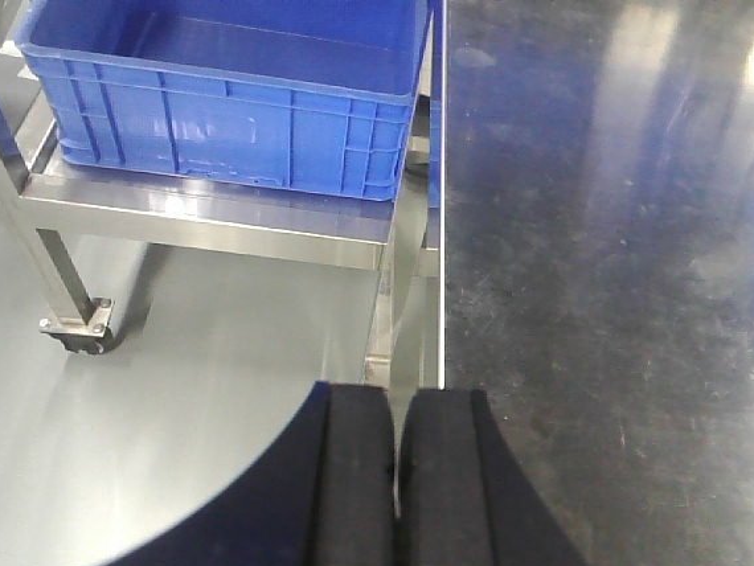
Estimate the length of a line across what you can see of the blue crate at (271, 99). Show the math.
Real span ≈ 39.7 cm
Opposite edges: (49, 99), (413, 99)
Span in the image = 413 - 49 = 364 px
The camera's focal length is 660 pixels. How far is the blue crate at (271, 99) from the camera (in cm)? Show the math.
Distance = focal length × real span / span in the image = 660 × 39.7 / 364 = 72.0 cm
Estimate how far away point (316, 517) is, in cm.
8.5
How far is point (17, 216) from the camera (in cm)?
78.8
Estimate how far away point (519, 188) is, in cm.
31.0
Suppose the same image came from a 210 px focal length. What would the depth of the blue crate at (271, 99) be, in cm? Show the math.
Distance = focal length × real span / span in the image = 210 × 39.7 / 364 = 22.9 cm
